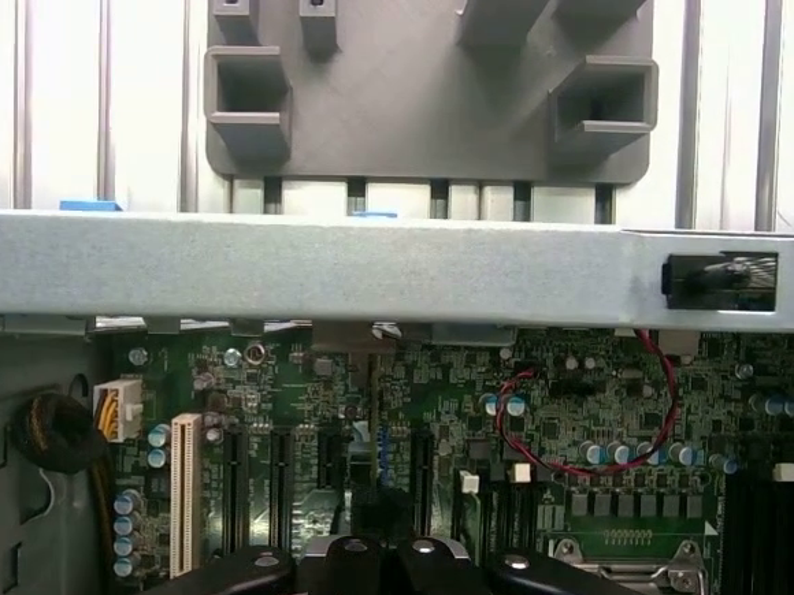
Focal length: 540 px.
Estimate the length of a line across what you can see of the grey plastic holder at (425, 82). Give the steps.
Real span ≈ 18.0 cm
Opposite edges: (206, 92), (656, 92)
Span in pixels = 656 - 206 = 450 px
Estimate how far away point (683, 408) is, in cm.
24.1
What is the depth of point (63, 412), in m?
0.190
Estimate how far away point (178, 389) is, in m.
0.238
